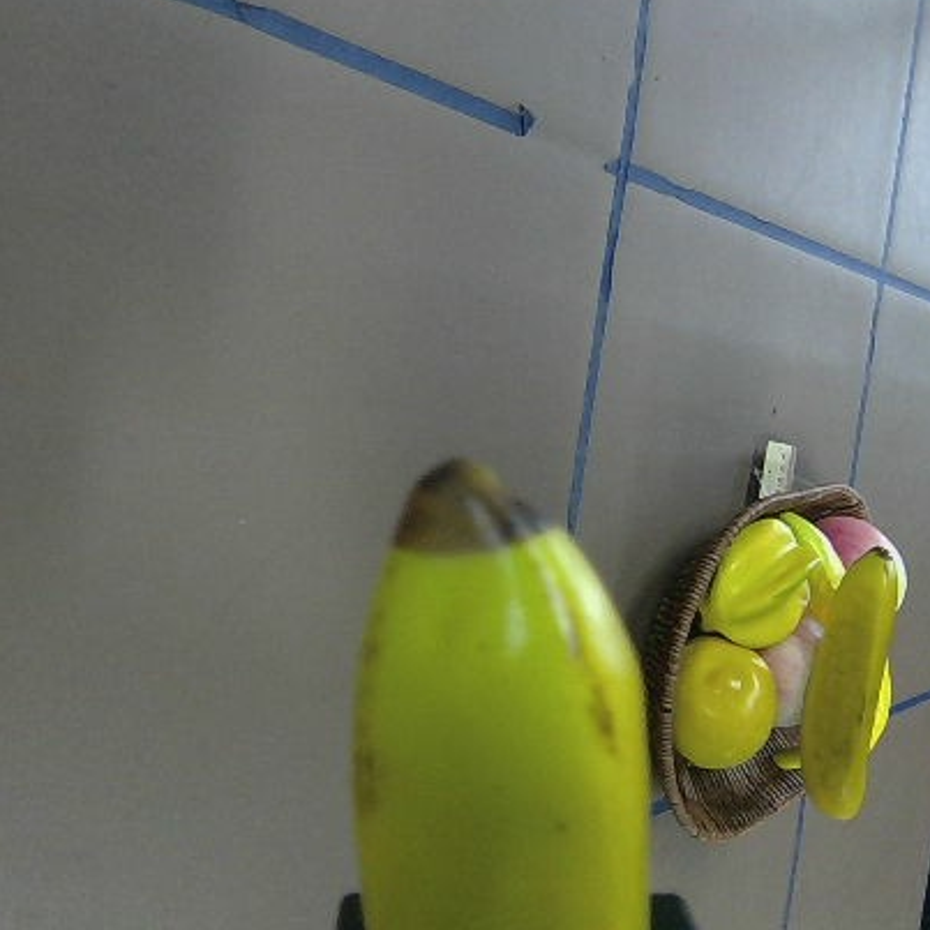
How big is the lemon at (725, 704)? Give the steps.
True span ~ 7.3 cm
Edge pixels: (725, 640), (725, 767)
Span in pixels = 767 - 640 = 127 px
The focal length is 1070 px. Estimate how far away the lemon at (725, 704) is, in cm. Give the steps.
Distance = focal length * true span / span in pixels = 1070 * 7.3 / 127 = 61.5 cm
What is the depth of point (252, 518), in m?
0.436
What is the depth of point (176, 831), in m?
0.425
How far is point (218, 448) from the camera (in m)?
0.420
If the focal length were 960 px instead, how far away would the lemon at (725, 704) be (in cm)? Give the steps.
Distance = focal length * true span / span in pixels = 960 * 7.3 / 127 = 55.2 cm
